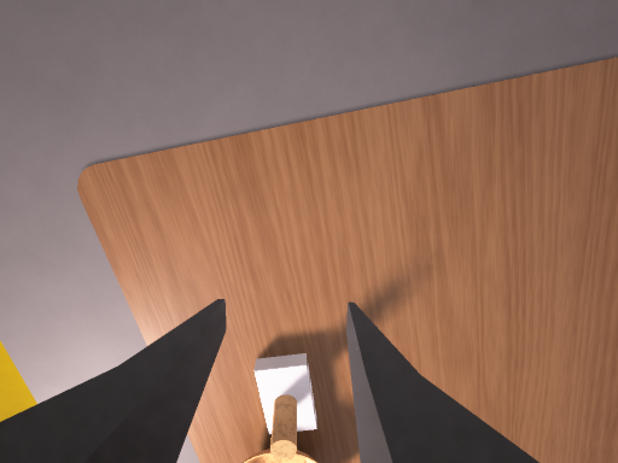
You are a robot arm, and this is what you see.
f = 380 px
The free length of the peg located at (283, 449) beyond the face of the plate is 4 centimeters.
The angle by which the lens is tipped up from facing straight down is 23 degrees.
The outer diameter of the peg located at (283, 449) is 2 centimeters.
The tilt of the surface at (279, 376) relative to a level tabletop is 0 degrees.
